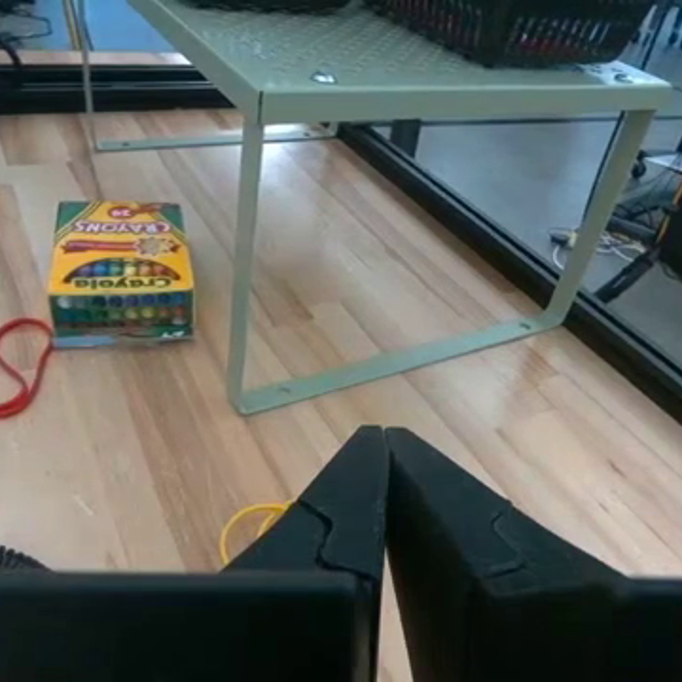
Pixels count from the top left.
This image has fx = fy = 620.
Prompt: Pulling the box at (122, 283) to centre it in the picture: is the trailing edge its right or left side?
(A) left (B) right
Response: (A)

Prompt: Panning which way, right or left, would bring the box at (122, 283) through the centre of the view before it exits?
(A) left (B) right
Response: (A)

